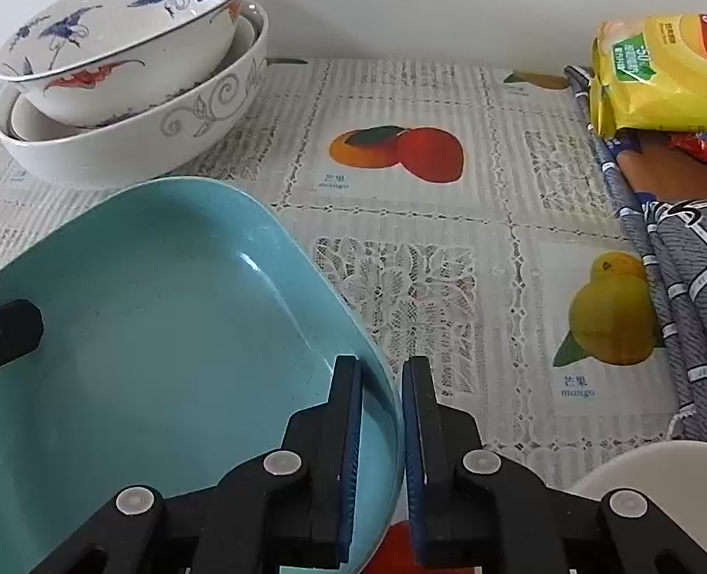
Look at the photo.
### The fruit-print tablecloth near (411, 257) vs the white bowl near (697, 504): how much deeper into the scene is the first, in centimeters?
11.6 cm.

### Range to the surface at (475, 232), in centimeters?
24.4 cm.

### Which is more close to camera, the surface at (5, 79) or the surface at (135, 453)?
The surface at (135, 453).

### Estimate depth: the surface at (530, 335). I need it in centimeters.
21.1 cm.

### Say how far the white bowl near (697, 504) is from the fruit-print tablecloth near (411, 257). I need it in centimeters.
17.3 cm.

